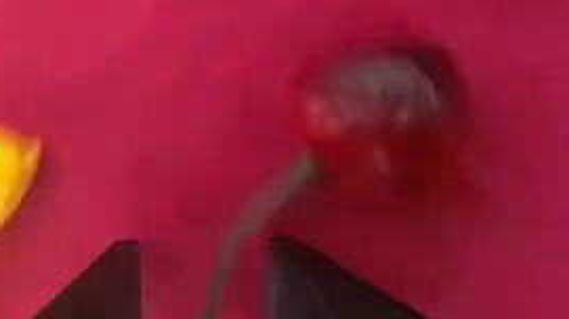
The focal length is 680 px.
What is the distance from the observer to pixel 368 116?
89 mm

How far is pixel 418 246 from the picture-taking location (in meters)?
0.096

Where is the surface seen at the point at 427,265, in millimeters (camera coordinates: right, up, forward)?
(18, -14, 97)

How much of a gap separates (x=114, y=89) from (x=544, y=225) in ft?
0.193

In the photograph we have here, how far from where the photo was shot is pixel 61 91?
0.317 ft

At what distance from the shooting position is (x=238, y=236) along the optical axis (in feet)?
0.323

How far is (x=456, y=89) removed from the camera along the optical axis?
0.298 feet

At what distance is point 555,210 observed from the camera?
0.308ft

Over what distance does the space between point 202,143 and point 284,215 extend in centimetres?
1.5

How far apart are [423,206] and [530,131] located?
16mm

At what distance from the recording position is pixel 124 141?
0.097 m

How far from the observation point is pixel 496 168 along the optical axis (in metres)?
0.093

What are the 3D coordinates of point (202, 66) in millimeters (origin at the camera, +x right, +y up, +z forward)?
(-11, 13, 94)

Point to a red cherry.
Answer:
(381, 122)
